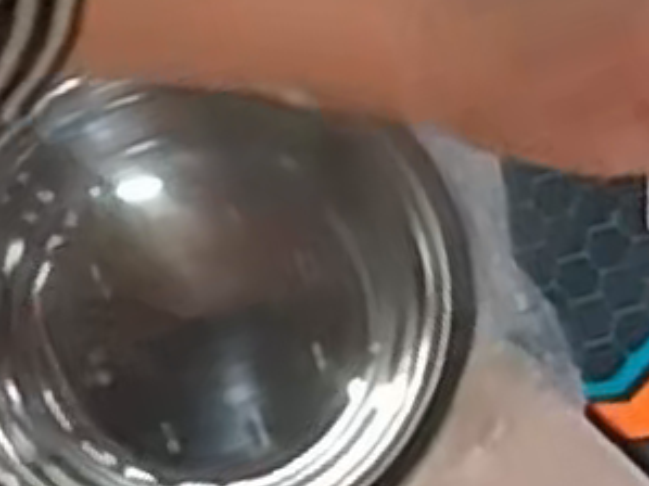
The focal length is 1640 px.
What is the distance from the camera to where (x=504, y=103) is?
498mm

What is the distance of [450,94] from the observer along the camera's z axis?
19.57 inches

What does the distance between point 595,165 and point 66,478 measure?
0.197 meters

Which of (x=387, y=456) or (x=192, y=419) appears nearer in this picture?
(x=387, y=456)

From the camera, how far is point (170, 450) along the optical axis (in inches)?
23.09

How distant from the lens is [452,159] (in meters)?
0.555

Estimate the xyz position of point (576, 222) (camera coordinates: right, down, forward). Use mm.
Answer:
(96, -8, 623)

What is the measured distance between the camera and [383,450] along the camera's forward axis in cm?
54.0

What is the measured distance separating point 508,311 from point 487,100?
111 mm

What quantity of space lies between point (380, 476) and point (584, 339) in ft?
0.382

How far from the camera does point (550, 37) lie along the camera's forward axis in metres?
0.488

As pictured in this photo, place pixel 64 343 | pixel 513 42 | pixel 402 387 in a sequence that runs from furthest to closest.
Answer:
pixel 64 343 > pixel 402 387 > pixel 513 42

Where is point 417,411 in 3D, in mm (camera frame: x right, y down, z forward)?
(31, 56, 544)

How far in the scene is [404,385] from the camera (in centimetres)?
55.0

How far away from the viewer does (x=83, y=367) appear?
0.592 metres

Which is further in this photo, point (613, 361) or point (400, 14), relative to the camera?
point (613, 361)

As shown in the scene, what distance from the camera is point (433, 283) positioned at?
55.3 centimetres

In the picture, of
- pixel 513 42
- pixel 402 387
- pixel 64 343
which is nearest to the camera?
pixel 513 42

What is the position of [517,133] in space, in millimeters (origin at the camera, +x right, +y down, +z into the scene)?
(60, -34, 507)

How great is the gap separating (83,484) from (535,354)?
166 mm

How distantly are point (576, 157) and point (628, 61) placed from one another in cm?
4.5

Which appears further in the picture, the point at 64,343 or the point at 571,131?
the point at 64,343

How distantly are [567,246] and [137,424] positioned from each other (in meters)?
0.174
